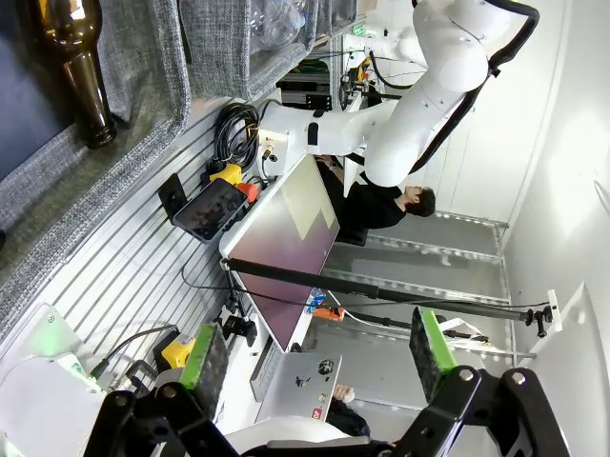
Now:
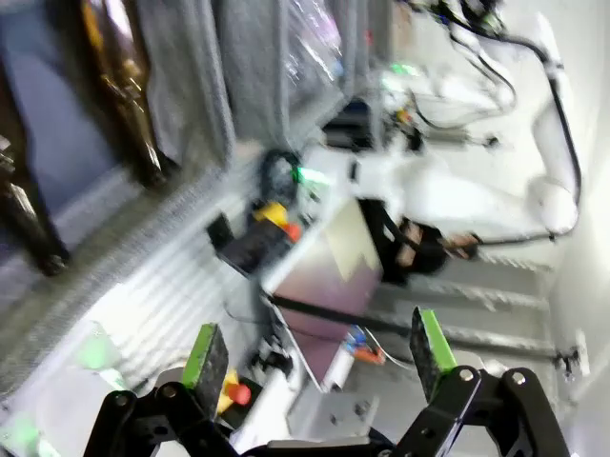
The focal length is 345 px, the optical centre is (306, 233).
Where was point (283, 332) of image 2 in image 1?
[243, 297]
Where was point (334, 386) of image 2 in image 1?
[295, 345]
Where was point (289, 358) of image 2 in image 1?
[250, 322]
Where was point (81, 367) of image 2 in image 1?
[36, 356]
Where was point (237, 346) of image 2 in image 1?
[196, 314]
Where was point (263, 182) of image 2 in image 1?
[217, 139]
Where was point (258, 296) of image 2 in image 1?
[216, 262]
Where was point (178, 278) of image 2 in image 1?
[129, 247]
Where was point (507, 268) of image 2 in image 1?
[460, 223]
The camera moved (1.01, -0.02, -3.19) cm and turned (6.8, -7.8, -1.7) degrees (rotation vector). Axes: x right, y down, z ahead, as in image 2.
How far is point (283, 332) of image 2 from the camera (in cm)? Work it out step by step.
In image 1: (243, 297)
Lens distortion: small
Without the rotation = (243, 297) rotated by (-6.8, 7.8, 1.7) degrees = (287, 338)
Parallax in y = 338 - 332 = 6 px, too small to triangulate
Estimated depth ≈ 81.8 cm
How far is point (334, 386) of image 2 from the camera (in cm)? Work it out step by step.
In image 1: (295, 345)
Lens distortion: too large to triangulate
Estimated depth ≈ 120.4 cm
